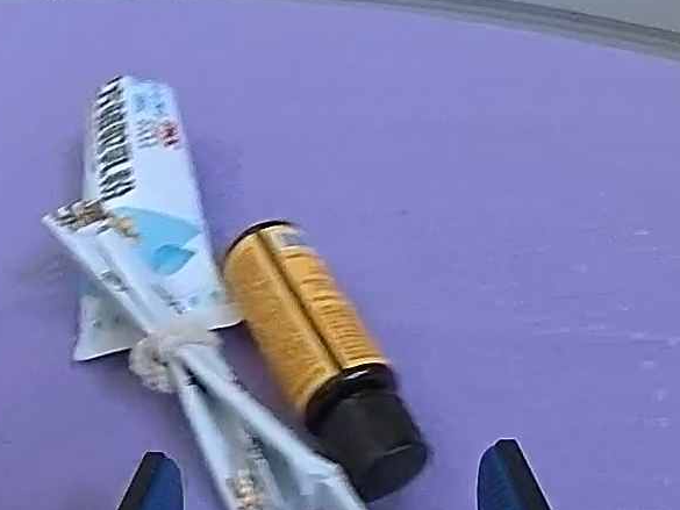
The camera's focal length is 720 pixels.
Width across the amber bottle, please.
2.4 centimeters
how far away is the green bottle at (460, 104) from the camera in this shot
I don't see a green bottle.
